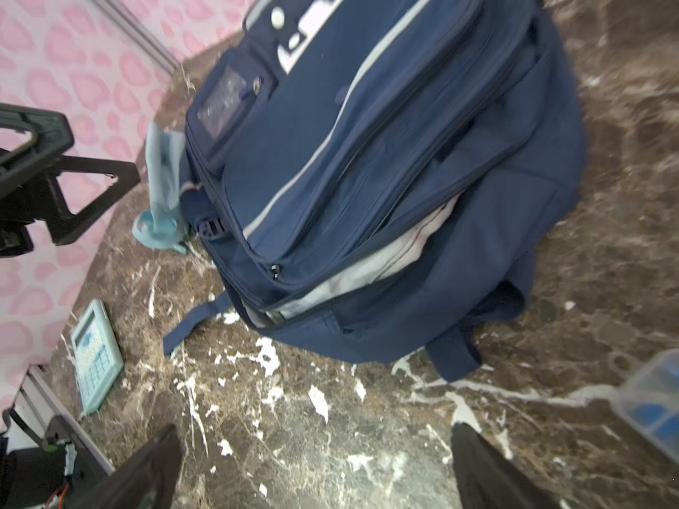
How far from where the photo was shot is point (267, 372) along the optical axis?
0.268m

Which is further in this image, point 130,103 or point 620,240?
point 130,103

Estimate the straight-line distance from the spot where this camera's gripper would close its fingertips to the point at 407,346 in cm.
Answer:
10.5

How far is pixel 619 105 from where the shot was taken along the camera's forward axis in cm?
21.0

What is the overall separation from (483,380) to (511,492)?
138 mm

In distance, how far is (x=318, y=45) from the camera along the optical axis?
276 millimetres

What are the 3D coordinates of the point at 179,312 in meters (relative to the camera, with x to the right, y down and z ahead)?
(-0.212, 0.072, 0.360)

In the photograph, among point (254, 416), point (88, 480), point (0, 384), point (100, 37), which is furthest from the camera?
point (100, 37)

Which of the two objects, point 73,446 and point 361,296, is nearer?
point 361,296

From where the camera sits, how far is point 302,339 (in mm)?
208

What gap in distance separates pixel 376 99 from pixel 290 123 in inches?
4.42

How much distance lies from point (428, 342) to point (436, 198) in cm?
8.4

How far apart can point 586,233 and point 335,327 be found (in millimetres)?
167

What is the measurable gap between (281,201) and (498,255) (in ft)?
0.516

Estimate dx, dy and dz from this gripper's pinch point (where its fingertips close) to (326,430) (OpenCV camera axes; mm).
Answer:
(-1, 80, 133)

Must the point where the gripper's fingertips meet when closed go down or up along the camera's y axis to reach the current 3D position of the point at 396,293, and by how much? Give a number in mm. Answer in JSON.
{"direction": "up", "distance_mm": 28}

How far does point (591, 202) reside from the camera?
19.9 centimetres

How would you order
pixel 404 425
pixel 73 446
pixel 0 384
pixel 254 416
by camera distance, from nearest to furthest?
1. pixel 404 425
2. pixel 254 416
3. pixel 73 446
4. pixel 0 384

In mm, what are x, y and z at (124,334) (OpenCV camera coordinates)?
(-328, 114, 406)

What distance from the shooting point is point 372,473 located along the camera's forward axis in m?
0.203

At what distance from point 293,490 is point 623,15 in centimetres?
41.4

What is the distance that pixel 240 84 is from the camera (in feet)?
1.190

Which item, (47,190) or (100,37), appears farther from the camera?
(100,37)

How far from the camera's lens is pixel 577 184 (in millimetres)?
188

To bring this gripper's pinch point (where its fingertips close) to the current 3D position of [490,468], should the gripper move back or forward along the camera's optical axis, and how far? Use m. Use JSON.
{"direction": "back", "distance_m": 0.020}

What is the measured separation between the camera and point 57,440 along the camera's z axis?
37.9cm

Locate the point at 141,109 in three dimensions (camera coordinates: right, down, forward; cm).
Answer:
(-50.5, -34.7, 68.1)
